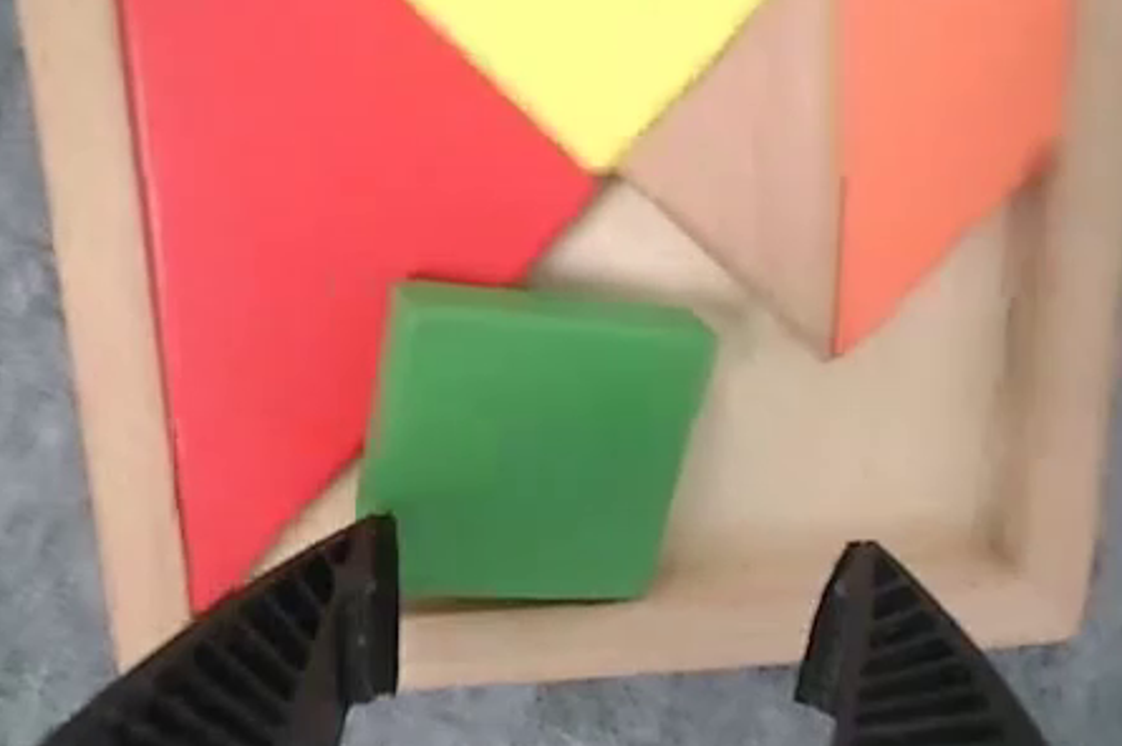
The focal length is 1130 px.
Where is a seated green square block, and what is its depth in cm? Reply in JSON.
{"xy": [533, 417], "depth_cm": 12.9}
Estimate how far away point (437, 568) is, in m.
0.135
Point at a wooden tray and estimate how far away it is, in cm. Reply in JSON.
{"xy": [946, 442], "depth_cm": 14.5}
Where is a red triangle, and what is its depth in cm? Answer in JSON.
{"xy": [331, 157], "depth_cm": 12.4}
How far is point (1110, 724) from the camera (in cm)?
15.8
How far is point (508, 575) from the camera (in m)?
0.137
